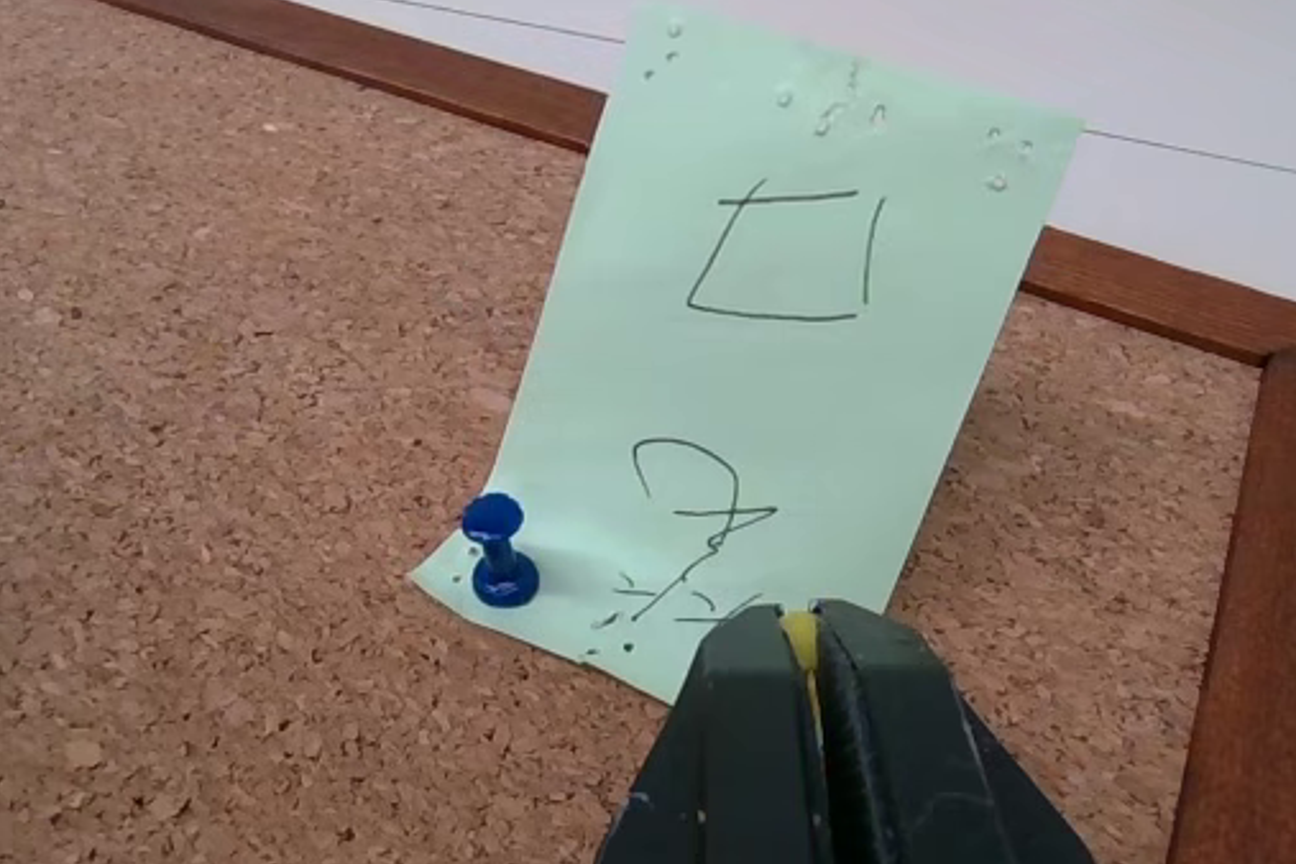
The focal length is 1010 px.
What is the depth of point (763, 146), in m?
0.112
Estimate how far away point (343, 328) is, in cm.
14.4
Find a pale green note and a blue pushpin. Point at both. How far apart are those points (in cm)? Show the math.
Pale green note: at (801, 233), depth ≈ 11.2 cm
Blue pushpin: at (507, 573), depth ≈ 11.4 cm
Gap across the image ≈ 5.0 cm
Depth gap = 11.4 − 11.2 = 0.2 cm
Total distance = √(gap across the image² + depth gap²) = √(5.0² + 0.2²) = 5.0 cm
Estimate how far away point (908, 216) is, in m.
0.108
